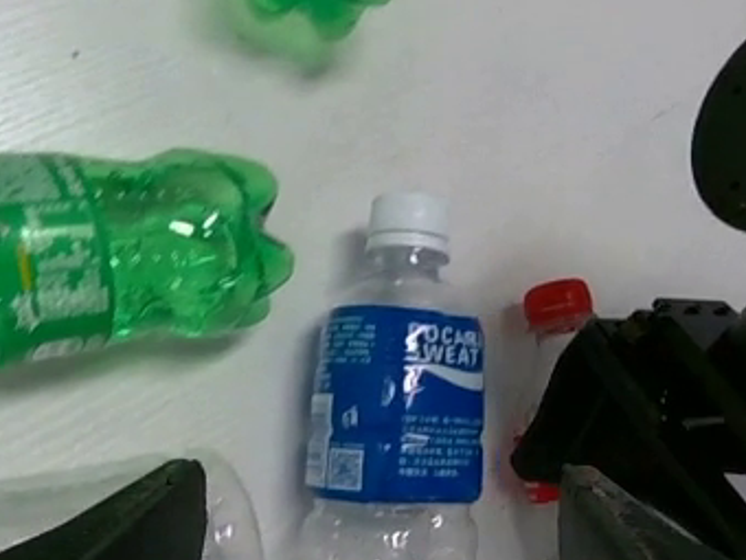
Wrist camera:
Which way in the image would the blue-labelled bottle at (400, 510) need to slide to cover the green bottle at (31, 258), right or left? left
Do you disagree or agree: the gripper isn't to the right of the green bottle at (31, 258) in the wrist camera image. disagree
